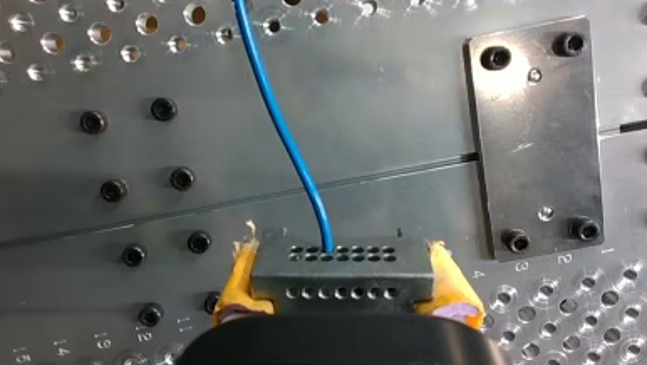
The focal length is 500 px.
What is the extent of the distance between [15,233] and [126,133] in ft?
0.229

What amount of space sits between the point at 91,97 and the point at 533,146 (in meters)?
0.190

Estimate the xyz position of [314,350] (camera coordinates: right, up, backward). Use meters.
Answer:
(-0.001, -0.024, -0.071)

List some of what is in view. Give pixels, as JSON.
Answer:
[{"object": "blue cable", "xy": [282, 119]}, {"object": "dark connector", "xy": [337, 268]}]

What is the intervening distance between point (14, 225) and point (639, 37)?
0.928ft

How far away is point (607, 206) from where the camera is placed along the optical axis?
0.227 metres

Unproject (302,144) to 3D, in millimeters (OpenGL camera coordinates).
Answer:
(-9, 16, -221)

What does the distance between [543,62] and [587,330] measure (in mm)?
130

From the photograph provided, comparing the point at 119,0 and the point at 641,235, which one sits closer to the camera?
the point at 119,0

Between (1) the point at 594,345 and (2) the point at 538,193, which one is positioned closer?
(2) the point at 538,193

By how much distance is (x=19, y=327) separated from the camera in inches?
9.42

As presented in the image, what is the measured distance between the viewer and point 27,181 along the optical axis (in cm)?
22.4

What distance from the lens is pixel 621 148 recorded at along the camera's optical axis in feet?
0.727

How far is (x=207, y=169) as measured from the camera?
8.79 inches

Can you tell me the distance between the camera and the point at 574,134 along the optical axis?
21.6 centimetres

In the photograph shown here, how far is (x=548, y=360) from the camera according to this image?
24.4cm

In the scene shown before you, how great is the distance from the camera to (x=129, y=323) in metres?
0.239
